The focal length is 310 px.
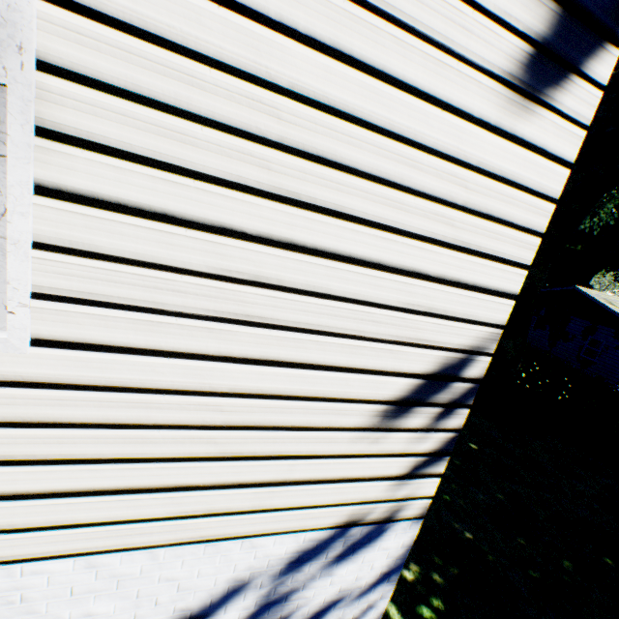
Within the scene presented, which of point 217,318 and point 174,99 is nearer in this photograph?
point 174,99

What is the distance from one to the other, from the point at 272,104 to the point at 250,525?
1.90 metres

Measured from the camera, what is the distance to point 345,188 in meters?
1.21

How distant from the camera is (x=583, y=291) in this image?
2275 cm

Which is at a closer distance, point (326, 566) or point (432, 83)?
point (432, 83)

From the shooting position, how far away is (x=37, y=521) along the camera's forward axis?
1.26 m

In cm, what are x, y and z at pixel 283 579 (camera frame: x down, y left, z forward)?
(158, 15, 181)

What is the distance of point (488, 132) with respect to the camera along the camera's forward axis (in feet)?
4.29

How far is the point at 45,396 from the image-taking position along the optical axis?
3.68ft

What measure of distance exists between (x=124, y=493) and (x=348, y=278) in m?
1.34

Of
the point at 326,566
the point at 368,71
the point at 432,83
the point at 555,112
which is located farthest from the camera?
the point at 326,566

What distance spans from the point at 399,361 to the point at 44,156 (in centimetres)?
157

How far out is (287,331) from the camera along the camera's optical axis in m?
1.32

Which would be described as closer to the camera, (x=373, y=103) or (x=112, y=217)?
(x=112, y=217)

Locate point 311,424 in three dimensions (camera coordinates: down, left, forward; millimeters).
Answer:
(561, -12, 1514)

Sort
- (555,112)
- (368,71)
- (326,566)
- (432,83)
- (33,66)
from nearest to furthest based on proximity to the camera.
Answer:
(33,66) → (368,71) → (432,83) → (555,112) → (326,566)

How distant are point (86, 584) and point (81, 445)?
2.53ft

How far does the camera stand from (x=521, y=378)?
15281 millimetres

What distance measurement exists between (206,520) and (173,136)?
1668mm

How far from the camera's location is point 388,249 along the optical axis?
134 centimetres

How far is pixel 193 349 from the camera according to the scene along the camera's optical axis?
1.23m

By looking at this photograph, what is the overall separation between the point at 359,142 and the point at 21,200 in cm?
112

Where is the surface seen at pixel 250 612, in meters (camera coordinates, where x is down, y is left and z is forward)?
(1.77, 0.35, 1.81)
